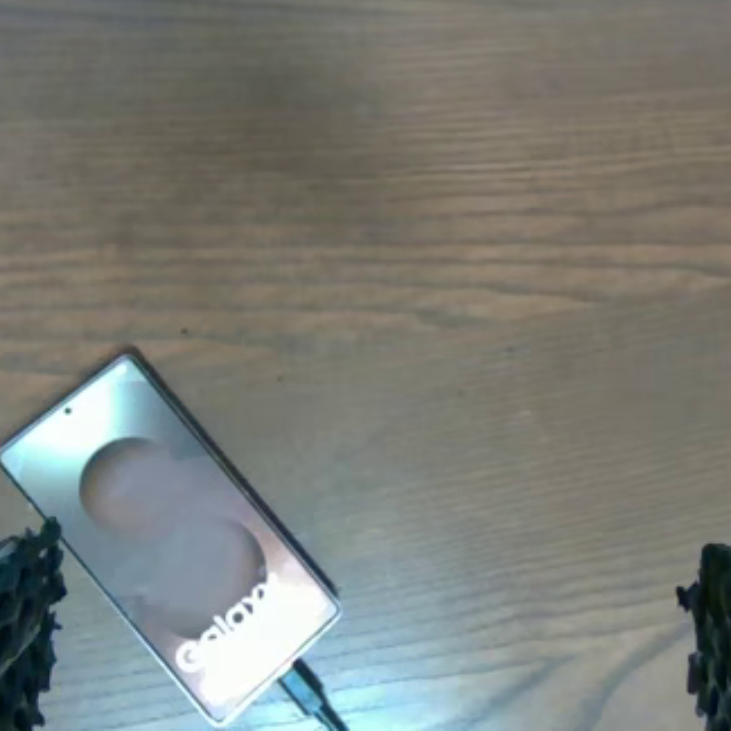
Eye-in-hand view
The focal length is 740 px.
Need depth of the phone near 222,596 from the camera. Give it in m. 0.344 metres
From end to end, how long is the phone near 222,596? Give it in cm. 16.4 centimetres
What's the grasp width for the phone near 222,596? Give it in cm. 7.9 centimetres
